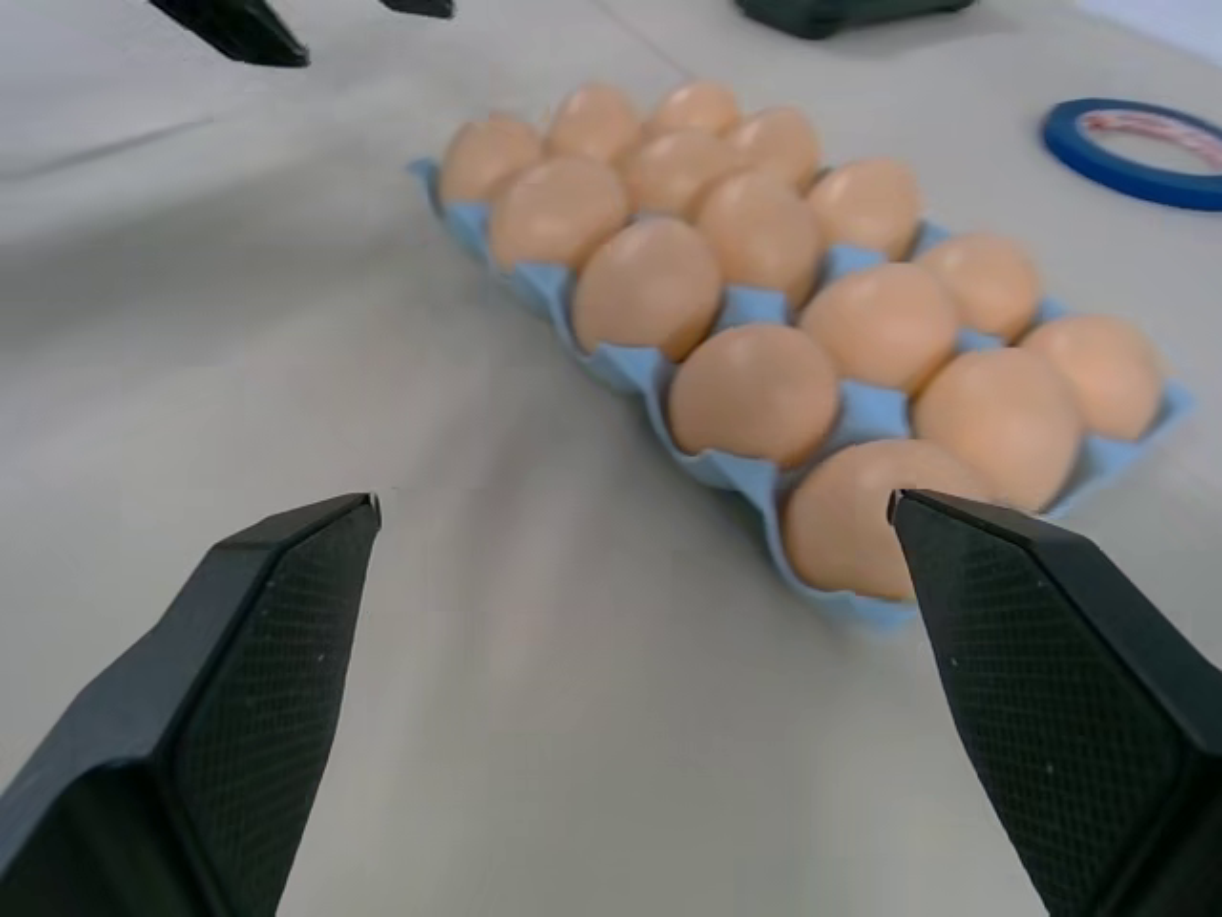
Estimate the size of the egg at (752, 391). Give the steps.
Physical size ≈ 4.3 cm
Edge pixels: (673, 380), (837, 404)
Apparent size = √((837 − 673)² + (404 − 380)²) = 166 px
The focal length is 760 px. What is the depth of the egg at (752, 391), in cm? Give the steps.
Distance from the camera = focal length × physical size / apparent size = 760 × 4.3 / 166 = 19.7 cm
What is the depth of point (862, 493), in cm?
17.4
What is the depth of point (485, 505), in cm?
21.5
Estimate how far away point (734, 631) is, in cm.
19.2
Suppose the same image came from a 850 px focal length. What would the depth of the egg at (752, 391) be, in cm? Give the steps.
Distance from the camera = focal length × physical size / apparent size = 850 × 4.3 / 166 = 22.0 cm
